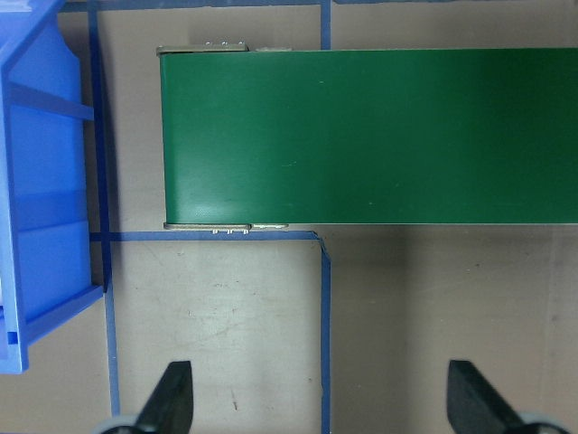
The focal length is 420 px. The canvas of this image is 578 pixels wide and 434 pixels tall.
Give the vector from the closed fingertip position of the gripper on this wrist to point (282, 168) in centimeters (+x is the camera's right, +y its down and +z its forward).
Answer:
(-2.1, -10.2, 21.2)

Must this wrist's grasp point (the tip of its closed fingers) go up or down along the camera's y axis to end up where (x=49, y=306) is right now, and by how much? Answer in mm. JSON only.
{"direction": "down", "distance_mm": 23}

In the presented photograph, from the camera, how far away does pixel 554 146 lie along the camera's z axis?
0.362 m

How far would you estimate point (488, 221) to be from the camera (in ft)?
1.215

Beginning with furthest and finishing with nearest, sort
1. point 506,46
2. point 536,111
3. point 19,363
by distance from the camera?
point 506,46 > point 536,111 > point 19,363

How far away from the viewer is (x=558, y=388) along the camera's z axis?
18.04 inches

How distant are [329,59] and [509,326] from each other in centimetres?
33.8

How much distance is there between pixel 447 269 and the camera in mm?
448

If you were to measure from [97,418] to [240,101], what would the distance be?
39.5 cm

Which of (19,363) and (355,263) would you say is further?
(355,263)

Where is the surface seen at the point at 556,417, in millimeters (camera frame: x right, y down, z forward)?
(295, 220, 462)

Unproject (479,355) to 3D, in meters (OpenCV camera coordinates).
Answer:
(0.205, 0.150, 0.457)

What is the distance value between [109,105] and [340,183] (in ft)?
0.851

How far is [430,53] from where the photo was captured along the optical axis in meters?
0.356

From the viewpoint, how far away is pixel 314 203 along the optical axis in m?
0.374

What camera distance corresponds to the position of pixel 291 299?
1.501 ft

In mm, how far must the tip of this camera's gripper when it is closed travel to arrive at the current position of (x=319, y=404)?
345

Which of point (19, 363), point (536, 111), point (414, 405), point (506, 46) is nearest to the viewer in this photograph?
point (19, 363)

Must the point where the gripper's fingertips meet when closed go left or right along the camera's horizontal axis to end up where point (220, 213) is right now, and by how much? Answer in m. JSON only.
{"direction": "left", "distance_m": 0.076}

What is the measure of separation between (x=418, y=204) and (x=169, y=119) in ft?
0.765

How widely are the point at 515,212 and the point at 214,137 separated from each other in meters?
0.274

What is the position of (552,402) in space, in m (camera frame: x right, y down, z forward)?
(0.288, 0.203, 0.460)

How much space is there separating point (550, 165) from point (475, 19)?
16.7cm

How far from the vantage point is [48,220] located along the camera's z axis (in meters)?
0.378

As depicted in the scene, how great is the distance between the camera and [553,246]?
0.441m

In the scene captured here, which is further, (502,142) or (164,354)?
(164,354)

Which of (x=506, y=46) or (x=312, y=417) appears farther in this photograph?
(x=312, y=417)
